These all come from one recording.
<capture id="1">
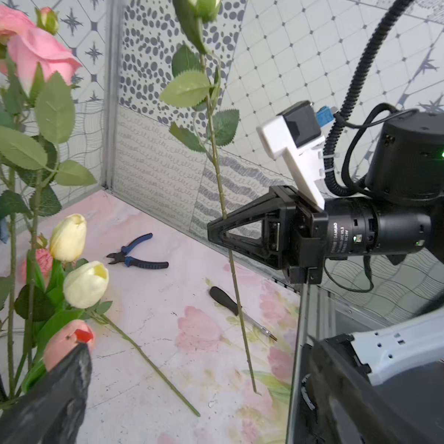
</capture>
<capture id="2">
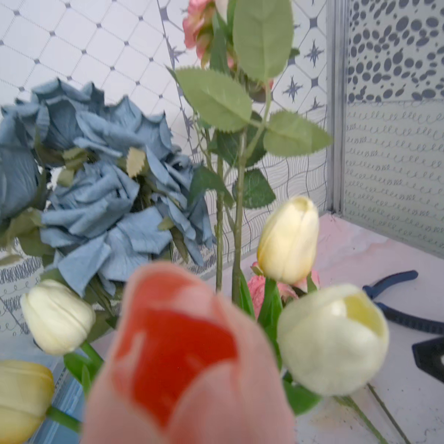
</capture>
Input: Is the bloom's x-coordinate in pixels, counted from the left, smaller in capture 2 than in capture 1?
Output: no
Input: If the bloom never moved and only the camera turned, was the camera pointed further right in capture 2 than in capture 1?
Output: no
